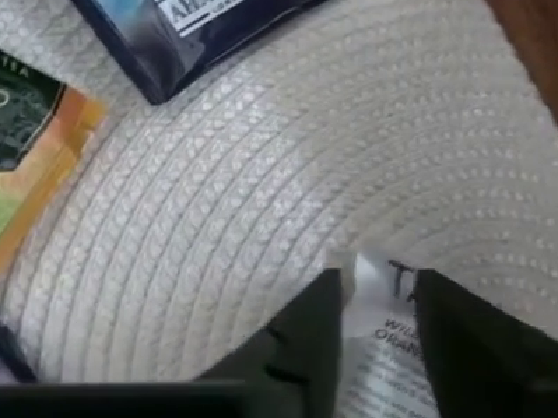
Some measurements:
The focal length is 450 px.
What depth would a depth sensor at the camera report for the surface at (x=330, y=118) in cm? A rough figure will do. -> 12 centimeters, roughly.
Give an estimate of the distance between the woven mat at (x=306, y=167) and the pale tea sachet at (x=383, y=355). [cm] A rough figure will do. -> I'd say 5 centimeters.
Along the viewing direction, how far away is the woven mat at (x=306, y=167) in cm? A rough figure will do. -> I'd estimate 12 centimeters.
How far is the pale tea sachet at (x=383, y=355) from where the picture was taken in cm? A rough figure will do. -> The depth is 11 centimeters.
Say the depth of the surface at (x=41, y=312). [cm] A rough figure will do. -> I'd estimate 12 centimeters.
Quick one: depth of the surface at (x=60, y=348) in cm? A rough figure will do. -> Its depth is about 12 centimeters.
